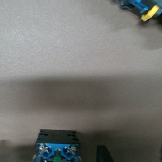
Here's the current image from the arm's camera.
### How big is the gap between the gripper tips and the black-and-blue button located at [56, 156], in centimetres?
3.3

